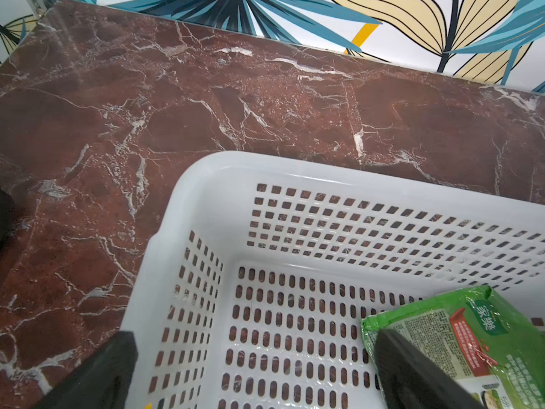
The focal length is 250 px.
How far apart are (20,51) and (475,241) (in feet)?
1.765

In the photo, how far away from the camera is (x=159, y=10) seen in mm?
390

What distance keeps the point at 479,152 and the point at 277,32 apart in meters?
0.336

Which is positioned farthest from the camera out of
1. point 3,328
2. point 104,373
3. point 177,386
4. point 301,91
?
point 301,91

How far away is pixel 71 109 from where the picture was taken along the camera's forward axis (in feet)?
0.916

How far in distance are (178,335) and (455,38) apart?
1.710ft

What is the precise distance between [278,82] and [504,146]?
31.8 centimetres

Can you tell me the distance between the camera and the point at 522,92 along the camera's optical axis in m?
0.423

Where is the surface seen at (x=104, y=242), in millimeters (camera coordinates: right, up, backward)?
(-159, -33, -228)

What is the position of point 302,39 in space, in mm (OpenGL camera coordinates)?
(48, 255, -413)

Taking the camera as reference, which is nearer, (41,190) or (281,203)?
(281,203)

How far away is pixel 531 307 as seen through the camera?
249 millimetres

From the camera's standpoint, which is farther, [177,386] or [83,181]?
[83,181]

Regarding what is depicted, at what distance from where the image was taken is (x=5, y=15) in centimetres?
34.0

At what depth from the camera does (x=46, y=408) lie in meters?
0.058

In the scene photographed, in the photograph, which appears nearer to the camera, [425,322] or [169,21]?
[425,322]

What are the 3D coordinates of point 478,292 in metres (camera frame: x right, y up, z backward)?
(0.185, -0.074, -0.246)

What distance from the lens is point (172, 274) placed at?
0.135 m

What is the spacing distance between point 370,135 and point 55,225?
36.5 cm

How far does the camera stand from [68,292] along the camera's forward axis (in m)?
0.206

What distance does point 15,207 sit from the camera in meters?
0.226

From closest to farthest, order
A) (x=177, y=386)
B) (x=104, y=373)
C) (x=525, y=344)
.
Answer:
(x=104, y=373) < (x=177, y=386) < (x=525, y=344)

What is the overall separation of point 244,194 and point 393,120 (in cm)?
27.1
